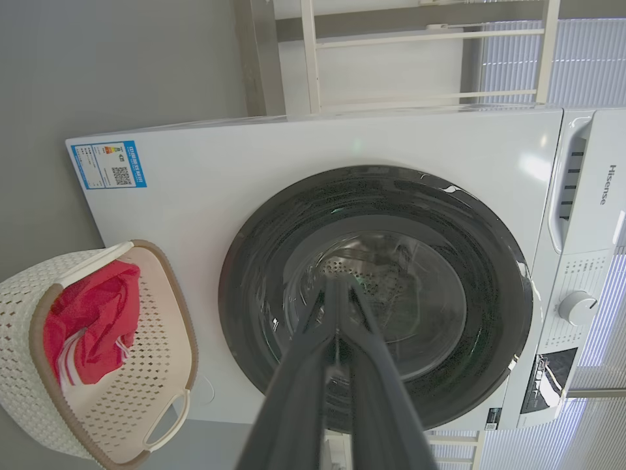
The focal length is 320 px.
From the camera, how far is the spot at [13, 119]?
a) 40.0 cm
b) 25.0 cm
c) 64.1 cm
a
Looking at this photo, would you say the spot at [237, 391] is nearer to the camera than the spot at [287, 44]?
a) Yes
b) No
a
Is the distance from the camera to the spot at [355, 79] smaller than the distance from the camera to the spot at [503, 192]?
a) No
b) Yes
a
Can you tell how far the spot at [608, 64] is from the camera?
a) 406.9 cm
b) 140.7 cm
c) 239.3 cm
d) 82.7 cm
d
Looking at this photo, what's the depth of the spot at [612, 17]?
a) 373.4 cm
b) 77.8 cm
c) 170.5 cm
b
How long would a straight line from the spot at [355, 79] to the spot at [503, 192] be?
a) 149.7 cm
b) 70.9 cm
b
